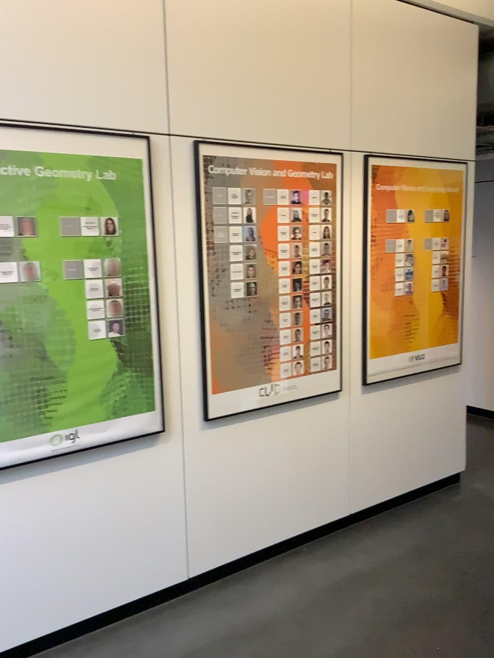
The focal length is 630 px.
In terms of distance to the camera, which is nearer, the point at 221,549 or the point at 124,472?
the point at 124,472

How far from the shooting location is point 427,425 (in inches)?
160

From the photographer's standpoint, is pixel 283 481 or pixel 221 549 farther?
pixel 283 481

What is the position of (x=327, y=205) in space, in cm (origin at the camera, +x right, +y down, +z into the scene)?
(42, -65, 333)

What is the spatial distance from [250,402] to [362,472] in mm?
1023

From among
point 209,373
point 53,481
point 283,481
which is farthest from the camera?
point 283,481

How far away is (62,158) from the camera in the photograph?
2437mm

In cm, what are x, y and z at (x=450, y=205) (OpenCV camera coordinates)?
(127, -77, 392)

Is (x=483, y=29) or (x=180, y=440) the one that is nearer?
(x=180, y=440)

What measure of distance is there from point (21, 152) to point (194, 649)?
2.10 metres

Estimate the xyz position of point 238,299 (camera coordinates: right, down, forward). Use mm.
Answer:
(-39, -141, 3025)

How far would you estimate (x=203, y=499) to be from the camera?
305 cm

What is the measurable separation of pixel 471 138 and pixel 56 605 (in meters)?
3.57

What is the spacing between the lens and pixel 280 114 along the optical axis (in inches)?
122

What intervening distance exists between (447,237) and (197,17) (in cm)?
203

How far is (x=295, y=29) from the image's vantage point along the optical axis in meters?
3.11

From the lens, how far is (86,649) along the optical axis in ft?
8.53

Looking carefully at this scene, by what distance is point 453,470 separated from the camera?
14.0ft

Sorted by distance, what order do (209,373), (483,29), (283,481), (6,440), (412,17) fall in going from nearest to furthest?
1. (6,440)
2. (209,373)
3. (283,481)
4. (412,17)
5. (483,29)

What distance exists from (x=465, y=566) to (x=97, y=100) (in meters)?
2.82

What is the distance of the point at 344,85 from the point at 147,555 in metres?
2.57

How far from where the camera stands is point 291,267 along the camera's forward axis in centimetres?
321

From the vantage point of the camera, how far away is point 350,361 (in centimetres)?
358
